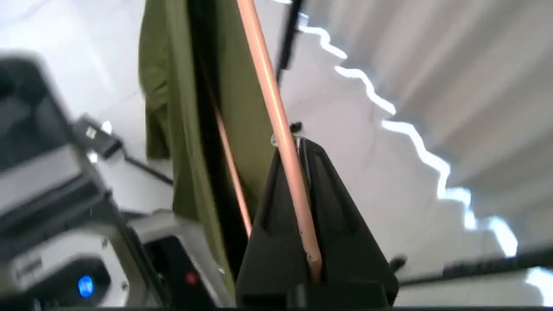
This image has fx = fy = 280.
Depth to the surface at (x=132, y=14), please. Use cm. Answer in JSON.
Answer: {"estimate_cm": 152}
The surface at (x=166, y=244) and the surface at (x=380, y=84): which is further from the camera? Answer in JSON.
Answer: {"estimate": "surface at (x=380, y=84)"}
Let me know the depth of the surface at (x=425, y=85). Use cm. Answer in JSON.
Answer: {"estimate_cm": 124}
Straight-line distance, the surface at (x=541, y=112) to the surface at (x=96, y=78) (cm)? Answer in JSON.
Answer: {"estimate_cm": 175}
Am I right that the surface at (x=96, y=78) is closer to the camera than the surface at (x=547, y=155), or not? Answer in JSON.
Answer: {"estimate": false}
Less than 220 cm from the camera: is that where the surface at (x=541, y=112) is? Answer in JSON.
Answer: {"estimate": true}
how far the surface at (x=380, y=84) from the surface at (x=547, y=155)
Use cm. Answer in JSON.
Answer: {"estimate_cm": 76}
